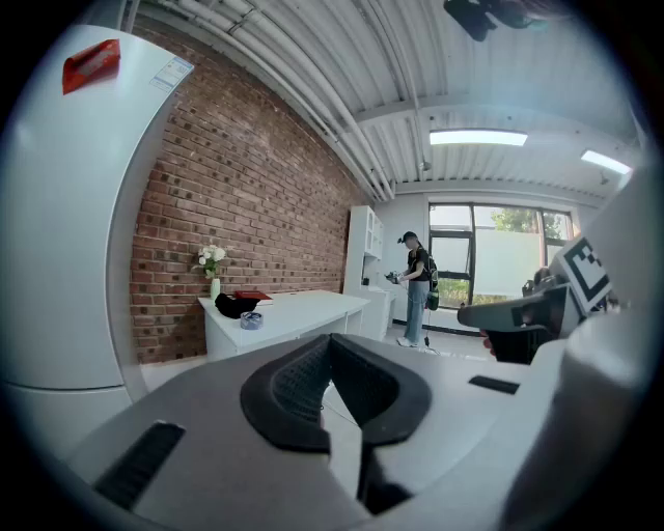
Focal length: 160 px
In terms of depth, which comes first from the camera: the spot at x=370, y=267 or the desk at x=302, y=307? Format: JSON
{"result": "desk at x=302, y=307"}
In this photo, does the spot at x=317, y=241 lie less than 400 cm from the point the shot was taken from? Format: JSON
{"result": true}
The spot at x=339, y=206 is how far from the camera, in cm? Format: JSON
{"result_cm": 203.5}
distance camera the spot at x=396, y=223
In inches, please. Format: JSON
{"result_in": 119.2}
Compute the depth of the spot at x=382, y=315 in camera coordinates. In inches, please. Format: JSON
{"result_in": 71.7}
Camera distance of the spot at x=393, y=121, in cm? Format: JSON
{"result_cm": 151.0}
